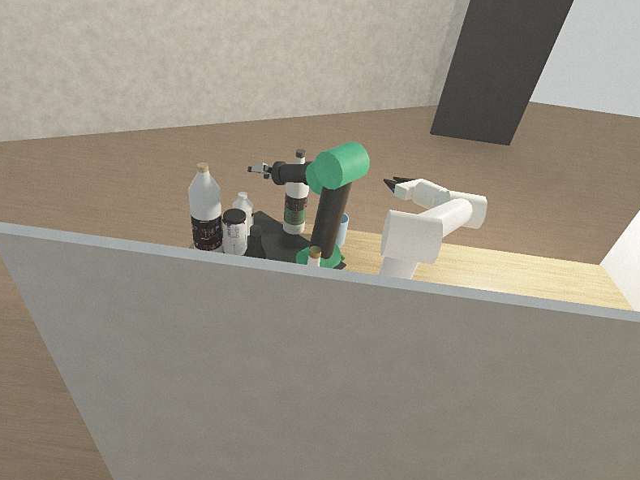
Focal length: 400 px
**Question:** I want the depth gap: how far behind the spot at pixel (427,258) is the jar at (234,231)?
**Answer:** 46.6 cm

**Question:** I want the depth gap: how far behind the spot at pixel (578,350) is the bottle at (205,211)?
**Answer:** 57.6 cm

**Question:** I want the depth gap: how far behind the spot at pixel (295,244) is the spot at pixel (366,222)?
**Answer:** 125.3 cm

